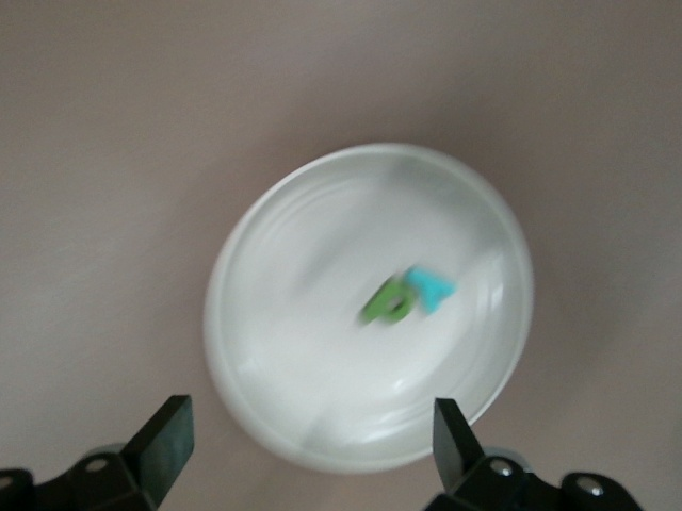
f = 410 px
1. distance camera point <449, 165>
Report lengths in millimeters. Use a full sentence.
Point <449, 165> lies at roughly 240 mm from the camera.
2. Find the depth of point <189, 207>. Report lengths in millimeters. Use a full sentence.
Relative to the camera, point <189, 207> sits at a depth of 237 mm.
3. I need to know which is nearer the camera, point <271, 85> or point <653, 286>. Use a full sentence.
When point <271, 85> and point <653, 286> are compared by distance to the camera, the closer is point <271, 85>.
4. Estimate how far from the lens point <259, 348> is. Report lengths in millimeters. Use a full sentence.
In this image, the depth of point <259, 348> is roughly 247 mm.
5. What's the camera's distance to point <88, 391> in millimeters? Use a full sentence.
The range from the camera to point <88, 391> is 243 mm.
6. Say the depth of point <339, 119>. Report lengths in millimeters. Use a full sentence.
Looking through the camera, point <339, 119> is about 246 mm away.
7. Straight-line distance, point <339, 119> to point <653, 286> in millimeters? Use a full sentence.
Taking depth into account, point <339, 119> and point <653, 286> are 271 mm apart.
